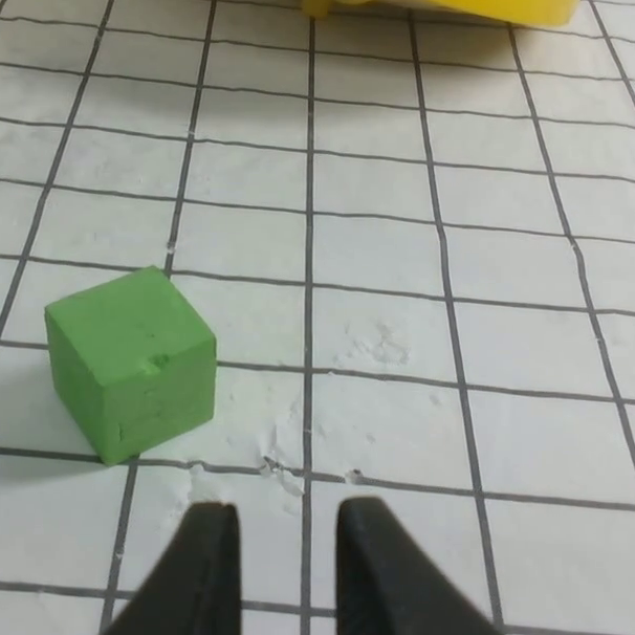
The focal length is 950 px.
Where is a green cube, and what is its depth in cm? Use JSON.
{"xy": [131, 341], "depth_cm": 24.4}
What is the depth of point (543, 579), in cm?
24.2
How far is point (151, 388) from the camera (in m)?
0.244
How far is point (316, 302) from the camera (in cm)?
31.2
